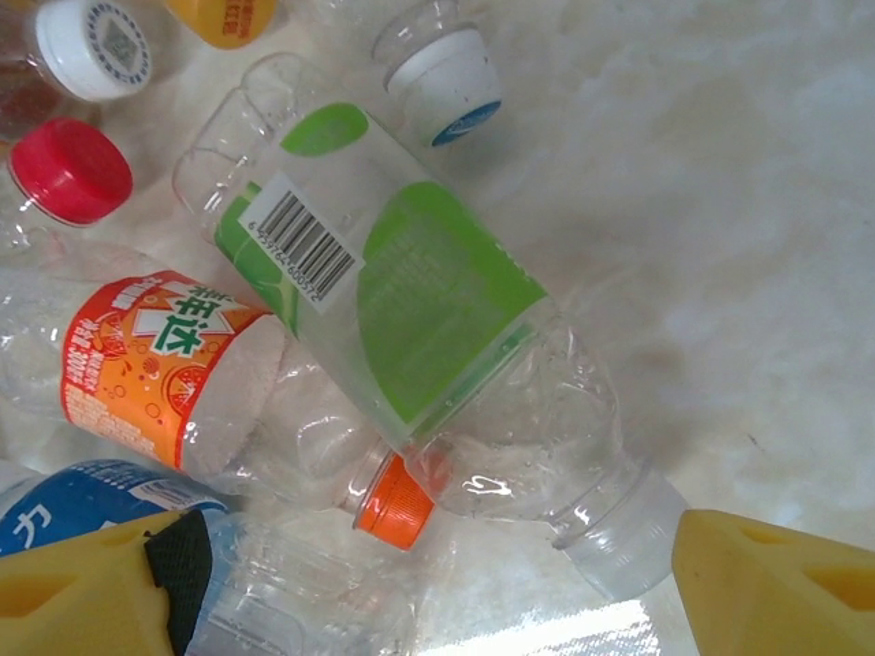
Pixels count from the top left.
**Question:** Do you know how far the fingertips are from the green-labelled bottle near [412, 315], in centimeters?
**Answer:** 4.9

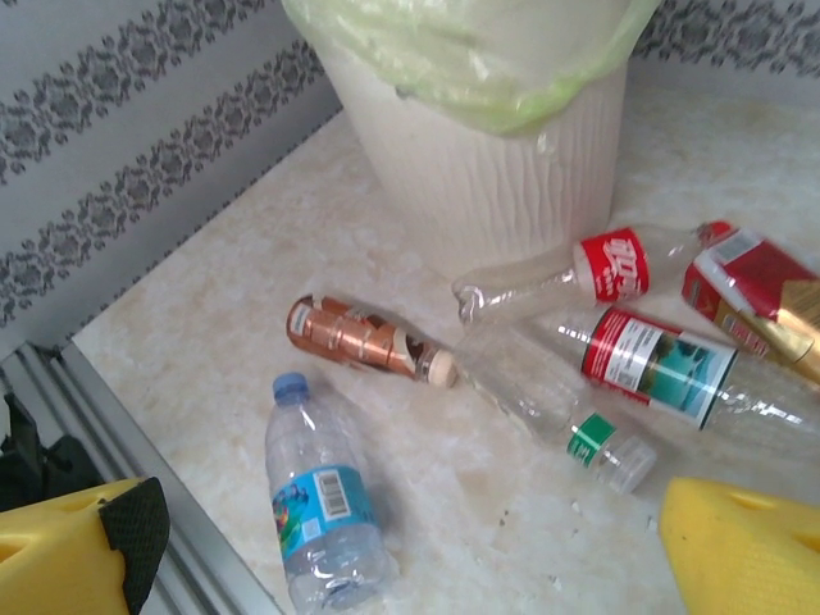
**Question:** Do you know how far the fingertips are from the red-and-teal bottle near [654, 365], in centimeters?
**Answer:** 31.0

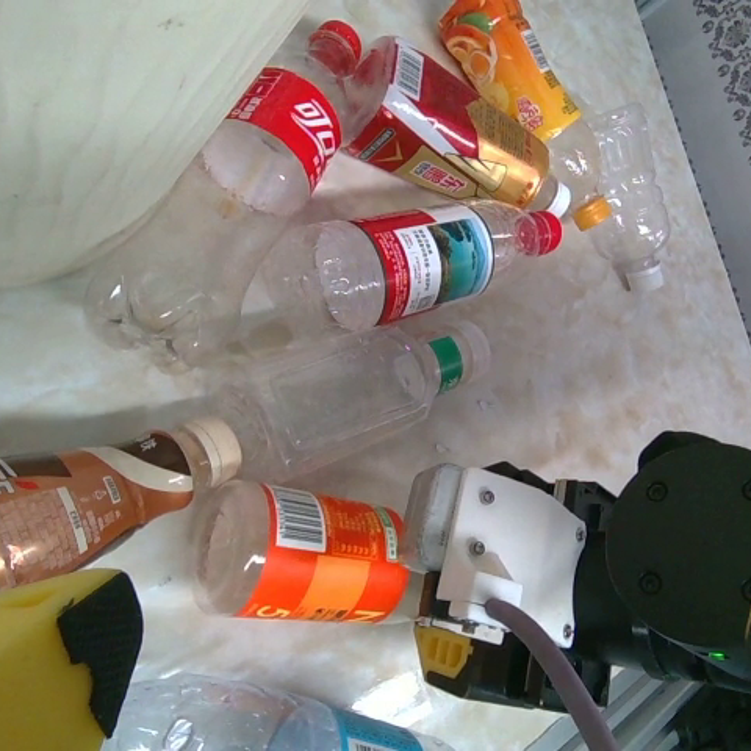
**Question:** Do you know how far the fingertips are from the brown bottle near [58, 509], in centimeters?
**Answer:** 18.6

